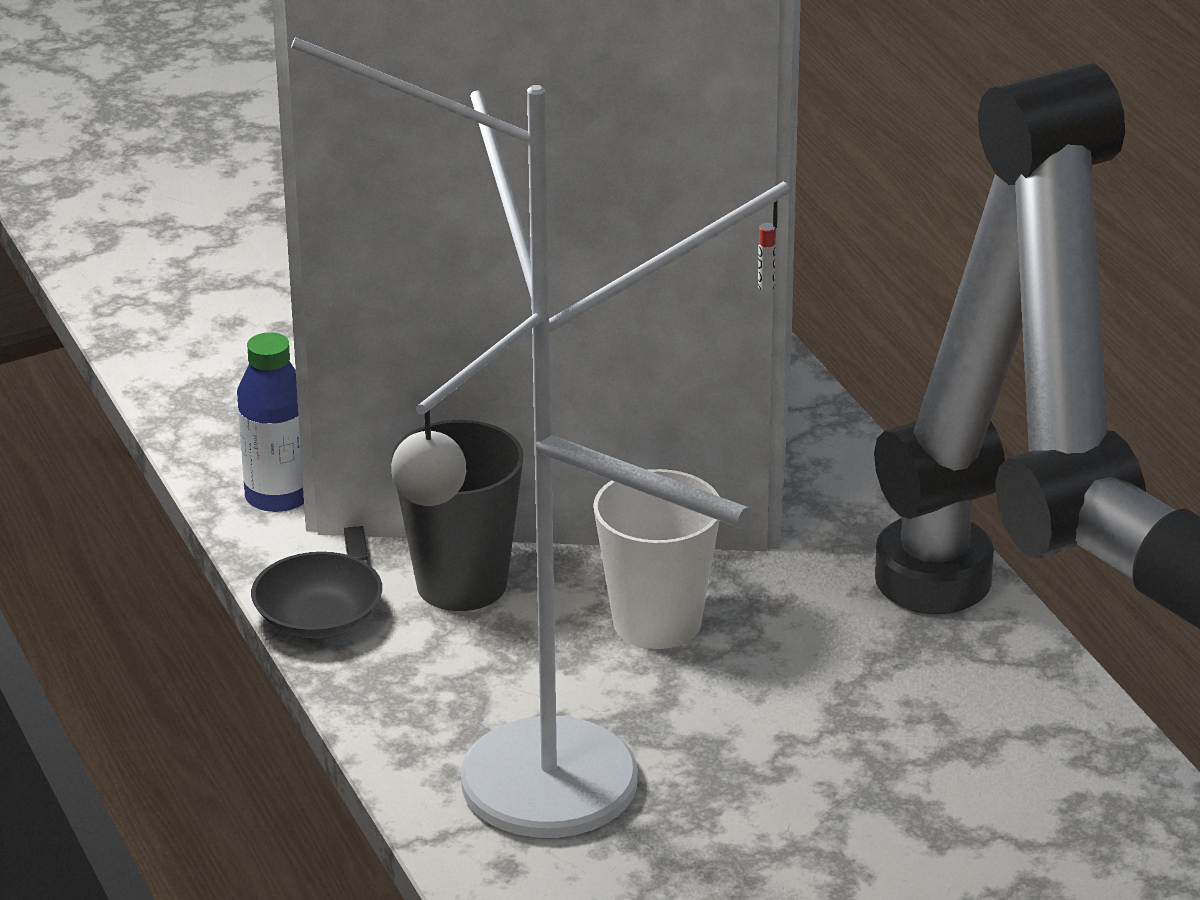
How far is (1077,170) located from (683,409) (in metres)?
0.417

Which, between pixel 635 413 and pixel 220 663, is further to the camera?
pixel 220 663

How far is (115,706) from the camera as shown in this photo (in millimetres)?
3926

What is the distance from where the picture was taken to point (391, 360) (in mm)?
2573

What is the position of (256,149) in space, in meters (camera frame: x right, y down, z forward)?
(-0.292, -0.255, 3.129)

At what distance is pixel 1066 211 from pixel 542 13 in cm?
38.5

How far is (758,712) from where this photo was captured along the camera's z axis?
2487mm

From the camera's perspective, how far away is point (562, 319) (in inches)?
87.73

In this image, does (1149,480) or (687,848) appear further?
(1149,480)

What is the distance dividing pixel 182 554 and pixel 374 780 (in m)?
1.757

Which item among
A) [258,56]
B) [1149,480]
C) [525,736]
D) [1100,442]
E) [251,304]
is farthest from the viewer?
[1149,480]

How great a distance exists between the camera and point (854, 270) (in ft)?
15.263

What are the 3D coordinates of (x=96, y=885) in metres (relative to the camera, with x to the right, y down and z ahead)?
(-0.247, 0.214, 1.811)

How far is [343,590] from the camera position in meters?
2.595

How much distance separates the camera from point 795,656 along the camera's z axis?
2538 mm

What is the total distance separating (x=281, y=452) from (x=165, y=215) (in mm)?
447

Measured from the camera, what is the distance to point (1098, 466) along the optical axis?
2.216 metres
